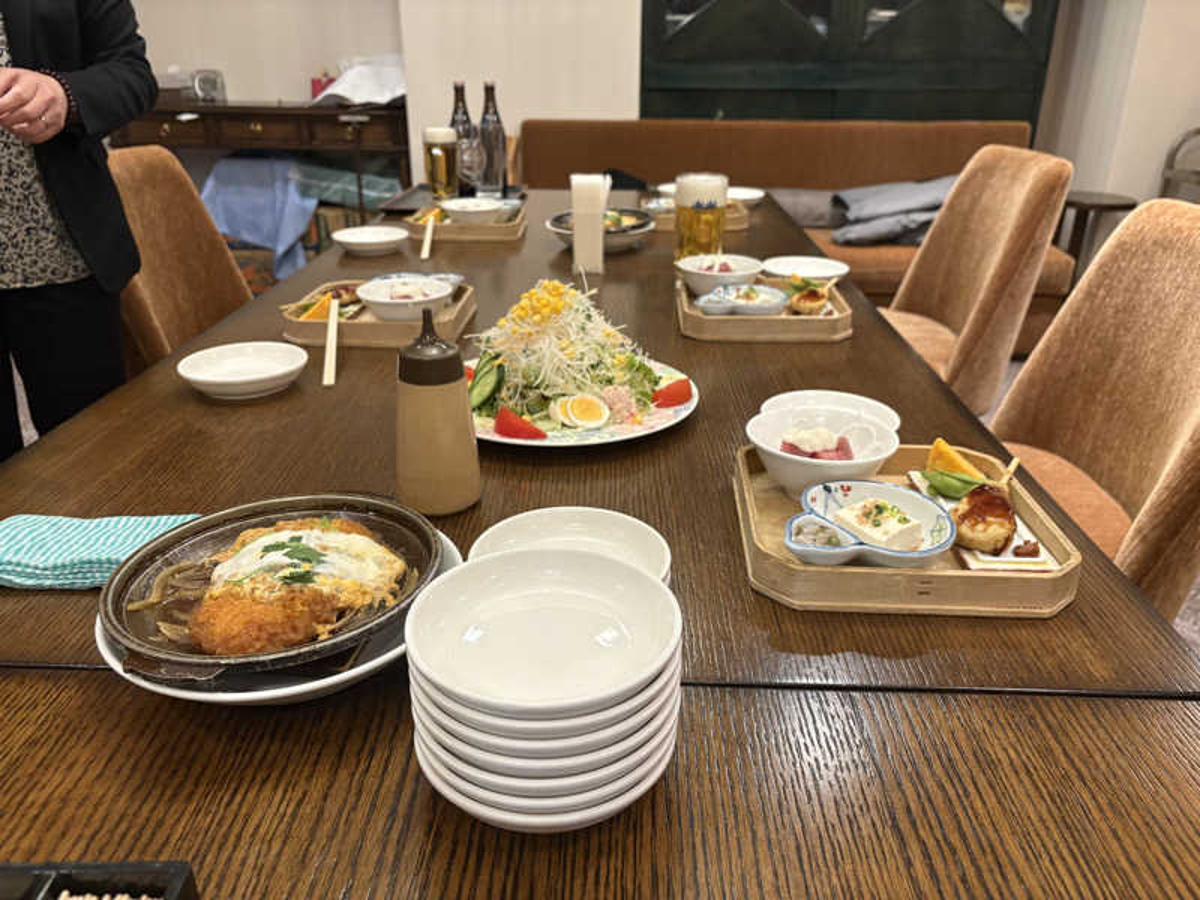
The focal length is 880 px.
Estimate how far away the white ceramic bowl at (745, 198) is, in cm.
270.9
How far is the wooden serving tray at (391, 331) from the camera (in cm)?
147.3
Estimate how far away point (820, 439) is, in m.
0.980
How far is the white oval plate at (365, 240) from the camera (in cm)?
210.0
